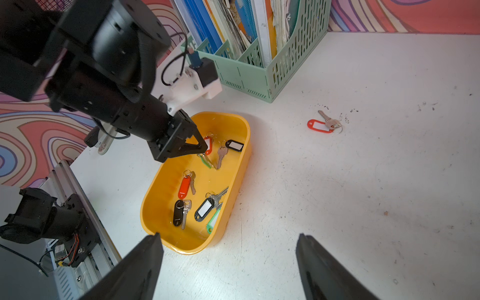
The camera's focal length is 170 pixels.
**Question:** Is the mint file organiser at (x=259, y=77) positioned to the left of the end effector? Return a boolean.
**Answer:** False

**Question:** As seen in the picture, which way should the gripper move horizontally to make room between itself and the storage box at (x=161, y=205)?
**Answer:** Right.

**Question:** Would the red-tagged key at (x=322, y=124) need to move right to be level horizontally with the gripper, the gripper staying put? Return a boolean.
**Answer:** False

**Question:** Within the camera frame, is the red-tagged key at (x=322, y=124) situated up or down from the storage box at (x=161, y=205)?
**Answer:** Up.

